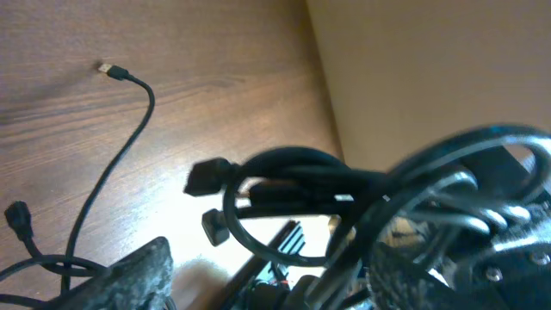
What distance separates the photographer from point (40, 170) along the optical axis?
278mm

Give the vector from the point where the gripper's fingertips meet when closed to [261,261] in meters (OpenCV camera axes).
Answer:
(-0.027, 0.164, 0.426)

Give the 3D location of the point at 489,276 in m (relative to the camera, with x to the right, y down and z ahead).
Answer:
(0.112, 0.064, 0.146)

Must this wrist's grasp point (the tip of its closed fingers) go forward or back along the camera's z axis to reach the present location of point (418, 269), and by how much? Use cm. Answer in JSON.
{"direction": "back", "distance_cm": 2.2}

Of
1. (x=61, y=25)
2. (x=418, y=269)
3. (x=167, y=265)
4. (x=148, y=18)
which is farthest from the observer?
(x=148, y=18)

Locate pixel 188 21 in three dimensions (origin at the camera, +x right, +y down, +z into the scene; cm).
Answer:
(-14.0, -21.3, 44.2)

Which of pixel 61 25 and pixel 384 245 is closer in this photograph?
pixel 384 245

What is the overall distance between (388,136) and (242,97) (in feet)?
1.561

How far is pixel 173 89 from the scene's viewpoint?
41.0 cm

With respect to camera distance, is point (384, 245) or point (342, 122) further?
point (342, 122)

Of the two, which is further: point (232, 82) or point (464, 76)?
point (464, 76)

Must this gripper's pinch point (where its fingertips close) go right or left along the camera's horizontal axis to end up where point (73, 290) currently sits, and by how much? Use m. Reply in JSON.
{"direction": "left", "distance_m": 0.043}

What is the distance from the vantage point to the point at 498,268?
5.75 inches

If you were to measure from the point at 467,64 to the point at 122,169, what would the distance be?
740mm

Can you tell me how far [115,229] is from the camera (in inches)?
13.01

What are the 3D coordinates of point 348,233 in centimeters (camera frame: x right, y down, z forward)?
(2.3, 2.5, 8.8)

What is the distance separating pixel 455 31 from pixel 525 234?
0.687 m

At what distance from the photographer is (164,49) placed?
0.404 m

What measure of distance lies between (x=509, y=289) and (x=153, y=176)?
37.0 cm

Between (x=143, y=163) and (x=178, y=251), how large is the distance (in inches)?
5.26

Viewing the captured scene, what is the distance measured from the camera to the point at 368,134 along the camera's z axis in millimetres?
832

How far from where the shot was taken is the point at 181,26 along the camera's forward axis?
1.414ft

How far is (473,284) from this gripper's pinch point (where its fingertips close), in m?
0.127

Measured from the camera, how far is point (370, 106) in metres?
0.800

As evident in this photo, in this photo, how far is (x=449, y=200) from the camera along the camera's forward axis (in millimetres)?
90

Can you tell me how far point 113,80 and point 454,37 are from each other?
0.705 metres

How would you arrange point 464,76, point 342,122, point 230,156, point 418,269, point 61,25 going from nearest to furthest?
point 418,269 → point 61,25 → point 230,156 → point 464,76 → point 342,122
